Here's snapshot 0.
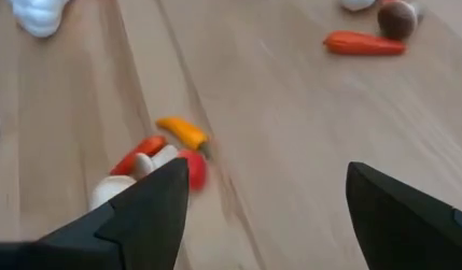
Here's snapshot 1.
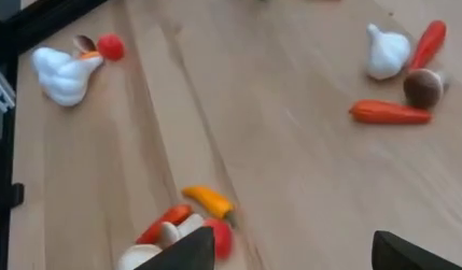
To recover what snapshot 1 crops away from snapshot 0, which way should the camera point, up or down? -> down
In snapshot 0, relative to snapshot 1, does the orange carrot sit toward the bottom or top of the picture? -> top
